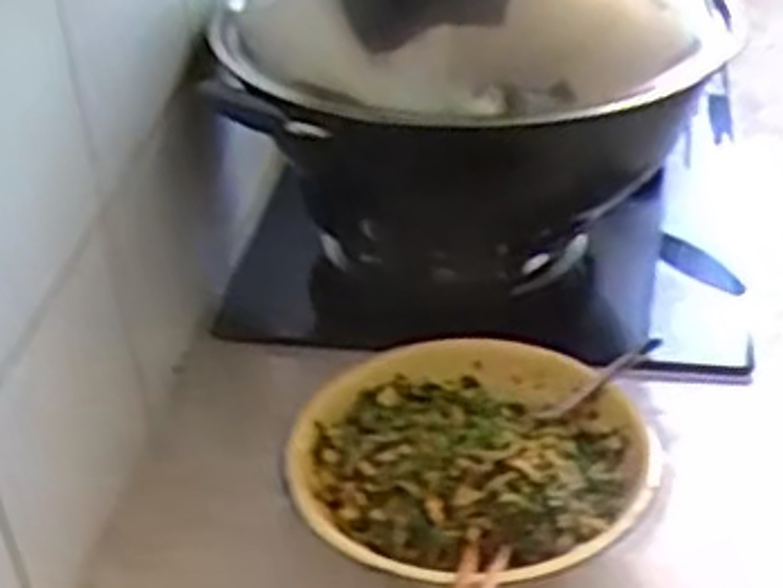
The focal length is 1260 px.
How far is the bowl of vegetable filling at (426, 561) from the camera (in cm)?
78.7
